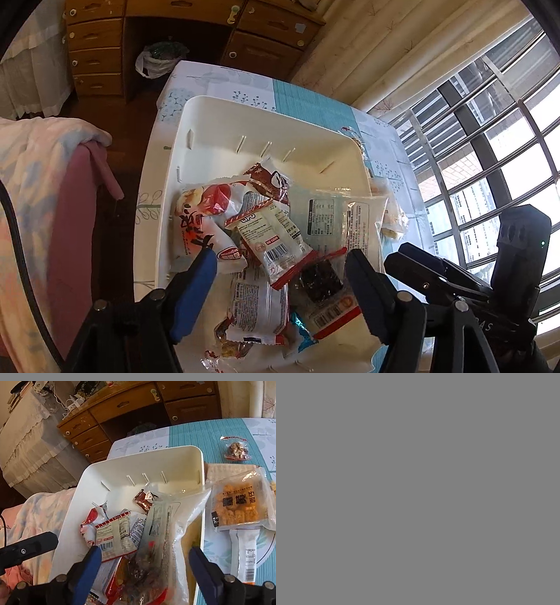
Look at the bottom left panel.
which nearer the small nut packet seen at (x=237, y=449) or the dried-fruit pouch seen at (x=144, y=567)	dried-fruit pouch
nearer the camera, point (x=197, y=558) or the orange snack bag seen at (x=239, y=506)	point (x=197, y=558)
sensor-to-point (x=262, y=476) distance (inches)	6.5
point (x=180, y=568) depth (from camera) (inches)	5.3
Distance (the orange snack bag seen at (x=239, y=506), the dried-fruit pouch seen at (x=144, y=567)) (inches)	6.3
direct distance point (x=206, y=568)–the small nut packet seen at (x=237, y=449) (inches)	10.8
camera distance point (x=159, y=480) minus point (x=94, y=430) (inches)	-29.6
